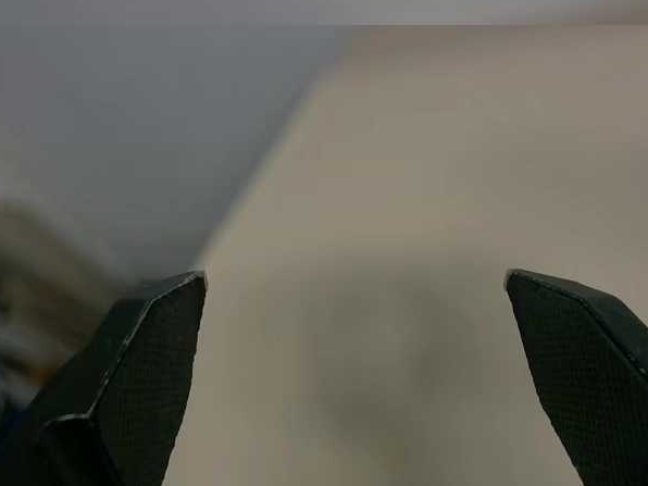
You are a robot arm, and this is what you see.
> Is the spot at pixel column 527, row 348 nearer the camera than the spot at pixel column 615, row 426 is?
No
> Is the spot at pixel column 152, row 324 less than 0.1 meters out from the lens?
Yes
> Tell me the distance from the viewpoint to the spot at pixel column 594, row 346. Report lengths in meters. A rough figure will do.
0.07 meters
